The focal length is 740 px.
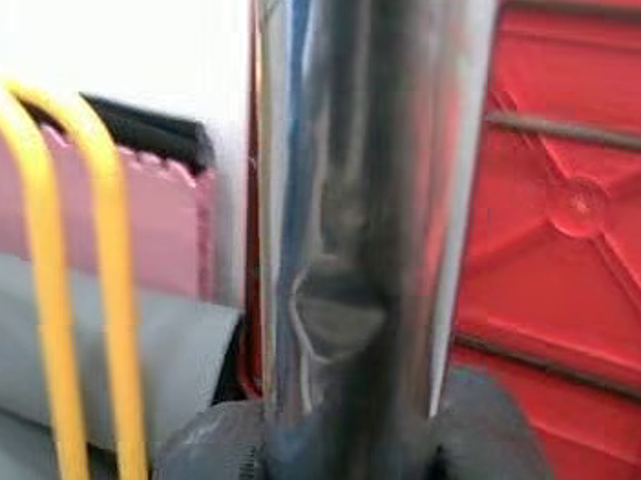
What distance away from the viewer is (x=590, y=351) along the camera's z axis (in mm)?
882

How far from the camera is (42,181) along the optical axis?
2.631 ft

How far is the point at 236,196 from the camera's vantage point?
1120 millimetres

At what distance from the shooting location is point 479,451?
0.073 meters

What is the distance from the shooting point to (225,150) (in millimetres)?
1104

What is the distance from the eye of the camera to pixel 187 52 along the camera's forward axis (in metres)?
1.080

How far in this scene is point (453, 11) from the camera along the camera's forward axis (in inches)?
2.84

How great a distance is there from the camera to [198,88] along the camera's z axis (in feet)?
3.575

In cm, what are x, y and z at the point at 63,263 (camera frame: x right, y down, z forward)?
(-30.4, 2.8, 85.4)

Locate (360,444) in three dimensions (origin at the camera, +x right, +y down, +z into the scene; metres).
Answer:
(0.004, 0.018, 0.066)

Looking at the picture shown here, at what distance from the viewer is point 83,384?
96.6cm

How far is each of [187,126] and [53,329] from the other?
377 millimetres

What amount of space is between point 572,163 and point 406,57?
2.602ft

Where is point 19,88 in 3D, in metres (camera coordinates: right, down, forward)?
(-0.325, -0.164, 0.786)
